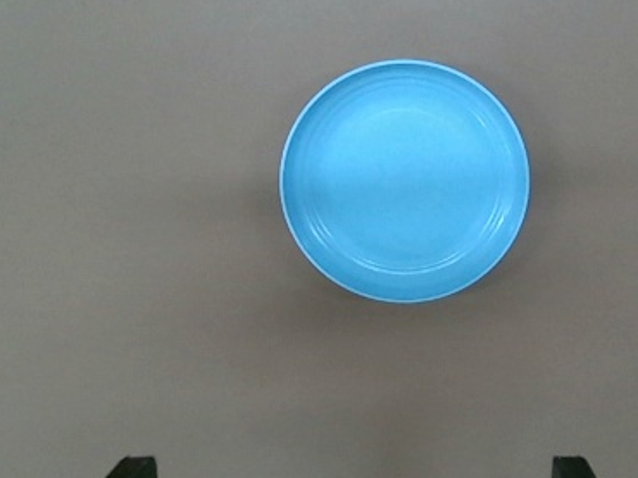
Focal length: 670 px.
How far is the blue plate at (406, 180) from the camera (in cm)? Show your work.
Real size ≈ 19.6 cm
Edge pixels: (280, 181), (528, 181)
Apparent size = 528 - 280 = 248 px
Depth = focal length * real size / apparent size = 670 * 19.6 / 248 = 53.0 cm
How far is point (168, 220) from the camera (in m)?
0.559
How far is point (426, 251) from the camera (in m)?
0.559
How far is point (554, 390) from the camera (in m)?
0.605
